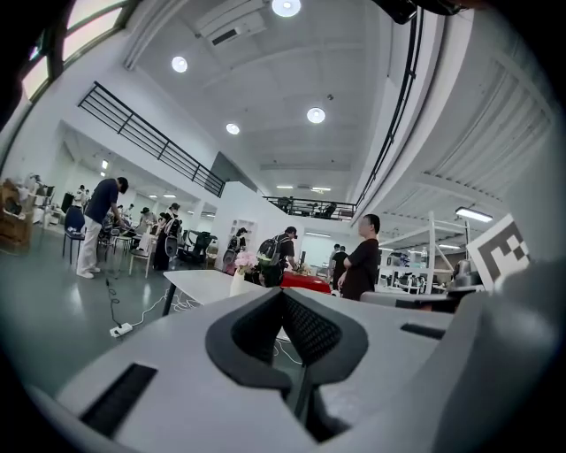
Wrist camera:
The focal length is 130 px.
> Does point (226,230) or the flowers located at (244,258) sit farther from the camera? Answer in JSON.
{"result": "point (226,230)"}
> How far into the scene is point (228,185), counting from the camera in feet? Answer in JSON.
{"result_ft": 17.9}
> which is deeper point (316,284) or point (381,210)
Answer in JSON.
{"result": "point (381,210)"}
> Let me know the depth of point (336,144). (Unit: feet) Answer in JSON.
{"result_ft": 16.1}
